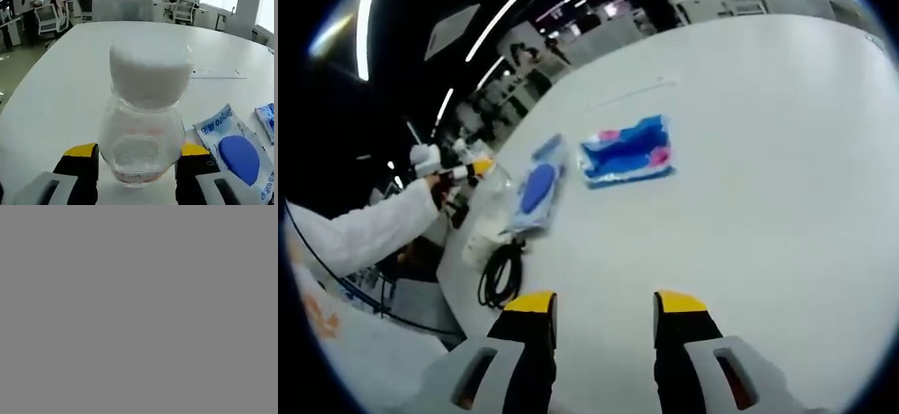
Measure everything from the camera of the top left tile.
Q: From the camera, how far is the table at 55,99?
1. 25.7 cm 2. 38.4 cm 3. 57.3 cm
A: 1
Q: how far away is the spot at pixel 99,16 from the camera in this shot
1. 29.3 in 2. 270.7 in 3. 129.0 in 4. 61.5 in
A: 1
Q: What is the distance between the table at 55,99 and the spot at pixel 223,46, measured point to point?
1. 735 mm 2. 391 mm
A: 1
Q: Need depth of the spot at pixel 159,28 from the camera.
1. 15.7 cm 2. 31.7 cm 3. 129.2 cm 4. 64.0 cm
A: 4
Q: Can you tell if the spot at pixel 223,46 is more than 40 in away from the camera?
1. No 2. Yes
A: 1
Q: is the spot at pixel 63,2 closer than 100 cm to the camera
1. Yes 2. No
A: 2
